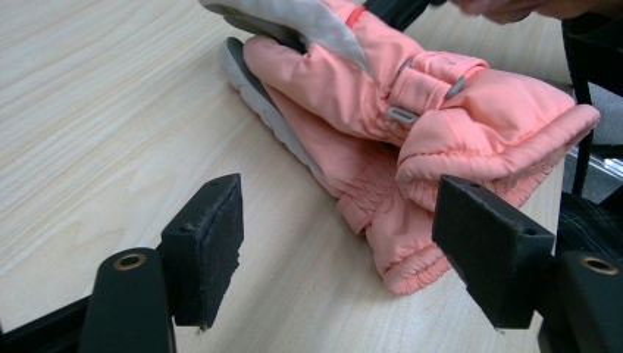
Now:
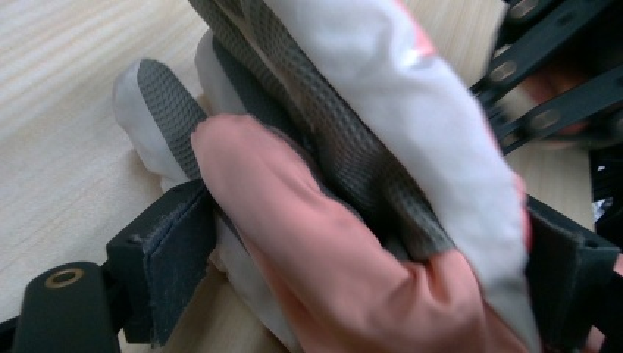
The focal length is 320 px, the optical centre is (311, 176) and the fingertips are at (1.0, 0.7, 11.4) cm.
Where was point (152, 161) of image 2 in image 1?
[235, 80]
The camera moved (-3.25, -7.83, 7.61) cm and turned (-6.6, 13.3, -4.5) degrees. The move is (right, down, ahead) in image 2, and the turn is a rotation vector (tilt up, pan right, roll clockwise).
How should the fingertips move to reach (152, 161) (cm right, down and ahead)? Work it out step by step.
In image 1: (235, 80)
Lens distortion: small
Without the rotation = (235, 80) rotated by (6.6, -13.3, 4.5) degrees = (155, 18)
Parallax in y = 18 - 161 = -143 px
Pixels from centre = 18 - 176 = -158 px
Depth = (focal length * move down - pixels from centre * move ahead) / parallax = (320 * (-7.83) - (-158) * 7.61) / (-143) = (-2505.6 - (-1202.38)) / (-143) = -1303.22 / (-143) = 9.1 cm
Right of the camera = (x - centre x) * depth / focal length = (152 - 311) * 9.1 / 320 = -4.5 cm
Down from the camera = (y - centre y) * depth / focal length = (161 - 176) * 9.1 / 320 = -0.4 cm
From the fingertips = (right, down, depth) - fingertips = (-4.5, -0.4, 9.1) - (1.0, 0.7, 11.4) = (-5.5, -1.1, -2.3) cm
Between the fingers? no
